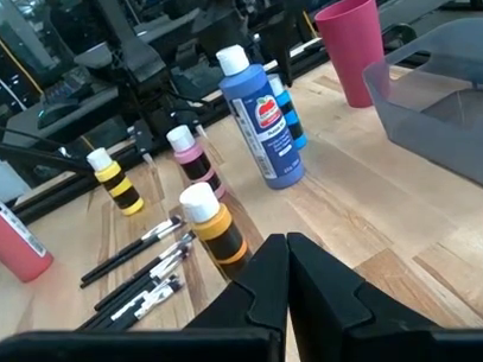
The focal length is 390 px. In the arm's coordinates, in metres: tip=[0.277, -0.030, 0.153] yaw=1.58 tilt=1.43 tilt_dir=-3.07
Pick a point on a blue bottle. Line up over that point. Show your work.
Blue bottle: pixel (245, 87)
Spot straight below the gripper: below the image
Offset right in the image: about -0.034 m
Offset up in the image: about 0.296 m
Image right, in the arm's axes = (cos(yaw), sin(yaw)) = (cos(1.58), sin(1.58)) = (-0.009, 1.000)
Image up, in the arm's axes = (-sin(yaw), cos(yaw)) = (-1.000, -0.009)
Move = offset right * image right + offset up * image up = -0.034 * (-0.009, 1.000) + 0.296 * (-1.000, -0.009) = (-0.296, -0.037) m
Target = tip + move = (0.277, -0.030) + (-0.296, -0.037) = (-0.019, -0.067) m
Length of the move = sqrt((-0.296)^2 + (-0.037)^2) = 0.298 m
Already lined up (within 0.02 m)? 0.298 >= 0.02, so no
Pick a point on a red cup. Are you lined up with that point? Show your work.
Red cup: pixel (348, 19)
Spot straight below the gripper: below the image
Offset right in the image: about 0.098 m
Offset up in the image: about 0.412 m
Image right, in the arm's axes = (cos(yaw), sin(yaw)) = (cos(1.58), sin(1.58)) = (-0.009, 1.000)
Image up, in the arm's axes = (-sin(yaw), cos(yaw)) = (-1.000, -0.009)
Move = offset right * image right + offset up * image up = 0.098 * (-0.009, 1.000) + 0.412 * (-1.000, -0.009) = (-0.413, 0.094) m
Target = tip + move = (0.277, -0.030) + (-0.413, 0.094) = (-0.136, 0.064) m
Length of the move = sqrt((-0.413)^2 + 0.094^2) = 0.424 m
Lined up (within 0.02 m)? 0.424 >= 0.02, so no
